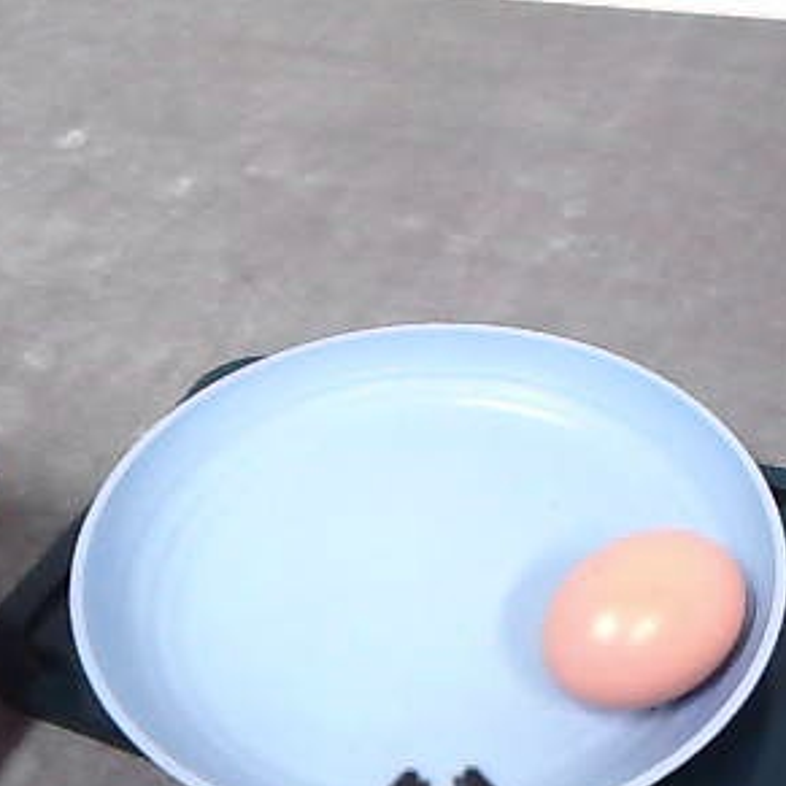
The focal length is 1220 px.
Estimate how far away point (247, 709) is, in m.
0.330
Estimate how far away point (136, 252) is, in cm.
51.8
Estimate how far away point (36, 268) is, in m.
0.514
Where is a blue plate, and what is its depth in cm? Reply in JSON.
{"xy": [320, 563], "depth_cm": 36.8}
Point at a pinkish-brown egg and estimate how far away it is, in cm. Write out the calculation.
Position in the image: (649, 611)
Edges: (546, 618), (744, 618)
Apparent size = 744 - 546 = 198 px
Physical size: about 4.9 cm
Distance = focal length * physical size / apparent size = 1220 * 4.9 / 198 = 30.2 cm
